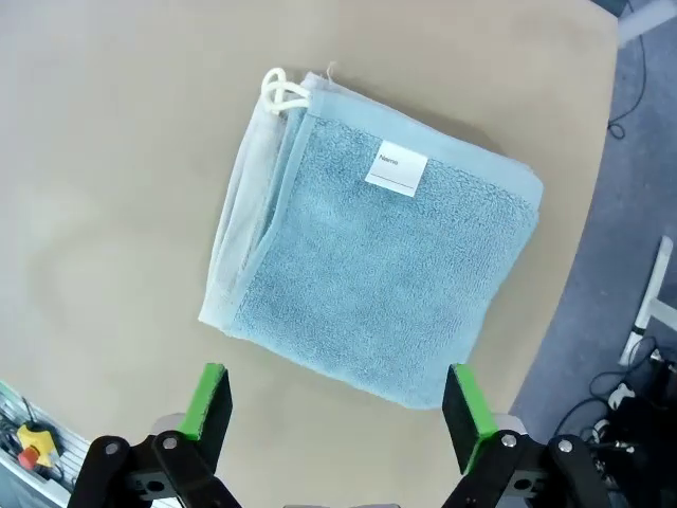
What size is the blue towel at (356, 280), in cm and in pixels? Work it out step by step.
True span ≈ 18.3 cm
Edge pixels: (318, 371), (422, 124)
Span in pixels = √((422 - 318)² + (371 - 124)²) = 268 px
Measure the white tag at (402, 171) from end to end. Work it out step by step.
True span ≈ 3.1 cm
Edge pixels: (374, 160), (420, 178)
Span in pixels = √((420 - 374)² + (178 - 160)²) = 49 px
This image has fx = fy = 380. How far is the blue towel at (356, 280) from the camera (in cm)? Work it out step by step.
Depth = focal length · true span / span in pixels = 380 · 18.3 / 268 = 25.9 cm
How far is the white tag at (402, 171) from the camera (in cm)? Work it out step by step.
Depth = focal length · true span / span in pixels = 380 · 3.1 / 49 = 24.0 cm
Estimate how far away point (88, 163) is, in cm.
30.0
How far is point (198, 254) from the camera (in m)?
0.304
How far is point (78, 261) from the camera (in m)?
0.322
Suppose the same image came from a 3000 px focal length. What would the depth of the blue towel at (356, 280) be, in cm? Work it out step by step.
Depth = focal length · true span / span in pixels = 3000 · 18.3 / 268 = 204.9 cm
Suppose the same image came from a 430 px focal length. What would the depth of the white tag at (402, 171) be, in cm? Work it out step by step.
Depth = focal length · true span / span in pixels = 430 · 3.1 / 49 = 27.2 cm
